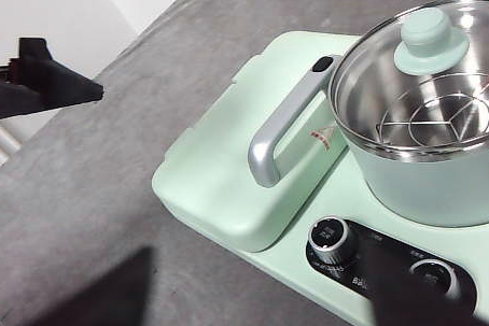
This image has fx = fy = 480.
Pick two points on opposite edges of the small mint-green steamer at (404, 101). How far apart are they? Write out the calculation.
True size: about 16.7 cm
Opposite edges: (370, 30), (463, 225)
Apparent size = sqrt((463 - 370)^2 + (225 - 30)^2) = 216 px
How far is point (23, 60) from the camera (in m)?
0.338
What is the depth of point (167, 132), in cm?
71.2
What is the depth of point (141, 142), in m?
0.723
